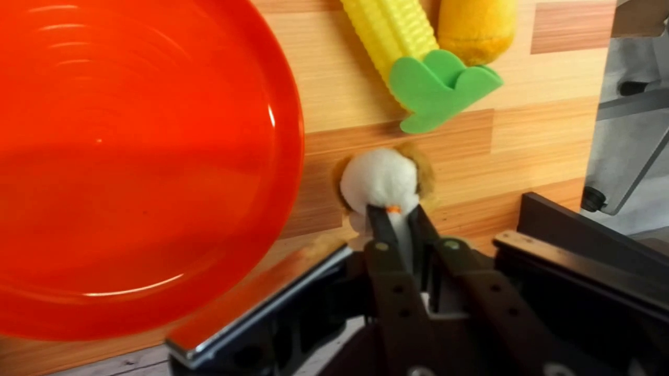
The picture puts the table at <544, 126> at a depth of 26 centimeters.
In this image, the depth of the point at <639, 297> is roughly 9 centimeters.
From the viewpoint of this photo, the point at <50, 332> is 18 centimeters away.
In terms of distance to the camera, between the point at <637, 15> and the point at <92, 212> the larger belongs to the point at <637, 15>.
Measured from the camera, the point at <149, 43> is 17 centimeters away.
